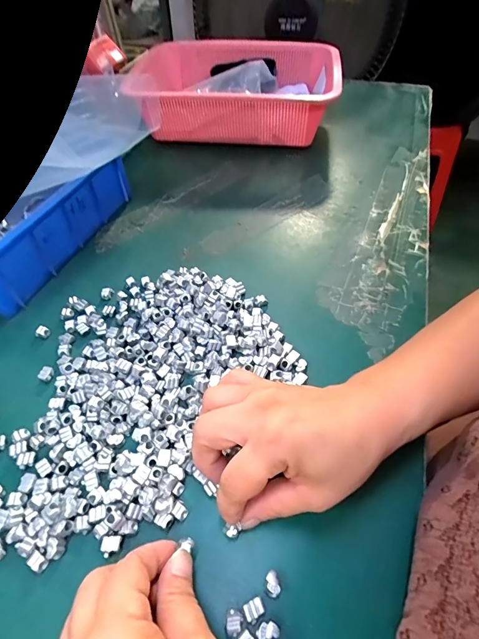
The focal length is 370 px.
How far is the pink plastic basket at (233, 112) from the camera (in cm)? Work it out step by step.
Opposite edges: (125, 84), (341, 93)
Physical size ≈ 32.6 cm
Apparent size = √((341 − 125)² + (93 − 84)²) = 216 px
Distance from the camera = focal length × physical size / apparent size = 370 × 32.6 / 216 = 55.8 cm
